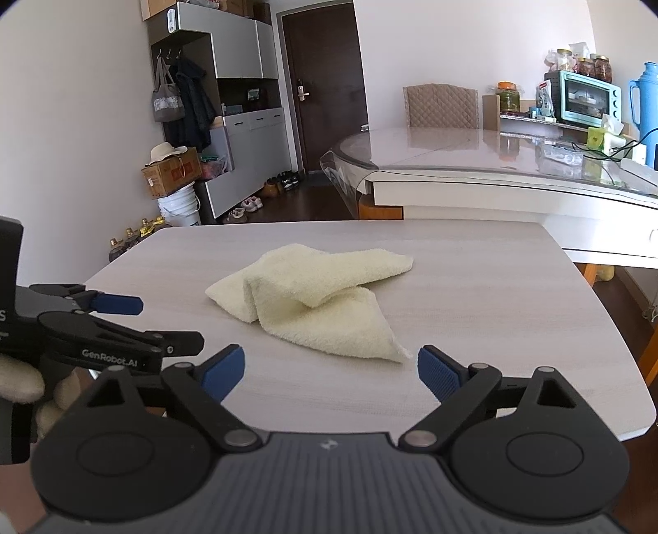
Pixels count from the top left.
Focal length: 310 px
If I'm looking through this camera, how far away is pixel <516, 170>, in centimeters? About 39.8 centimeters from the camera.
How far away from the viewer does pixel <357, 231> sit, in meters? I'd estimate 0.473 meters.
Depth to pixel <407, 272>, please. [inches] Estimated at 13.8 inches.
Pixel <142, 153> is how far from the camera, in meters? Depth: 1.820 meters.
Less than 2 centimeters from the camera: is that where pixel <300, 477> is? No.
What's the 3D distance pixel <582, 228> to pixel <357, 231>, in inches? My estimate is 16.1 inches.
